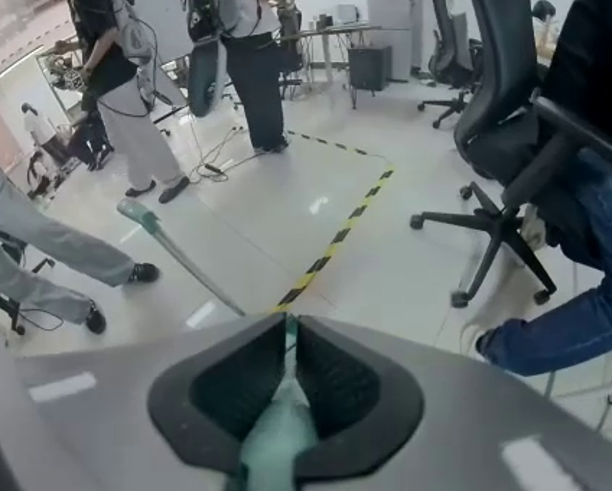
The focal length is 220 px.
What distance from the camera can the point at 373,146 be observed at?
142.8 cm

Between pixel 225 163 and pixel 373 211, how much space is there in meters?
1.210

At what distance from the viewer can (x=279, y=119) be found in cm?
139.7

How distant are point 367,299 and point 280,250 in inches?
17.47

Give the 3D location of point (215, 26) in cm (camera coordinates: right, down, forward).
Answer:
(-46.3, -112.5, 73.7)

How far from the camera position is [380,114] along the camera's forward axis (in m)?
1.728

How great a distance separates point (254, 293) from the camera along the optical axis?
35.90 inches

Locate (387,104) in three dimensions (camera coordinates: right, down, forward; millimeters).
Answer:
(853, -1395, 1862)

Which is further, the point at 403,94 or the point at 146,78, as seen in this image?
the point at 403,94

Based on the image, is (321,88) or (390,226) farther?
(321,88)

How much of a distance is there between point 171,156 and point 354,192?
1.219 meters

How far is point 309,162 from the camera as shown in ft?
4.656

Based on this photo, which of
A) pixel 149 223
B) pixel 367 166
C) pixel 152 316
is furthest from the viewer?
pixel 367 166

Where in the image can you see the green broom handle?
(273, 459)

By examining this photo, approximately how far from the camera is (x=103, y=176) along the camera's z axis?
2.022 meters

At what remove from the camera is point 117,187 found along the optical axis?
1.744 meters

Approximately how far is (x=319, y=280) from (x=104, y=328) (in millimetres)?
1139

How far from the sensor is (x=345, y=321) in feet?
2.610
